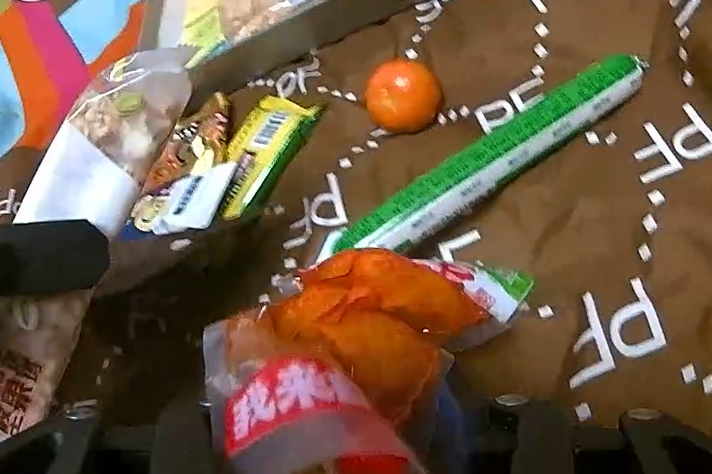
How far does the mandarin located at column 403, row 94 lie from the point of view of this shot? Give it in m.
Roughly 0.263 m from the viewpoint.
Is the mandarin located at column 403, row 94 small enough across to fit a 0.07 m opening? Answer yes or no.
yes
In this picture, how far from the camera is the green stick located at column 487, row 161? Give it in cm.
Roughly 20.8 cm.
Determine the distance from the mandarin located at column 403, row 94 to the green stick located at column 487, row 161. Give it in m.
Just about 0.070 m.
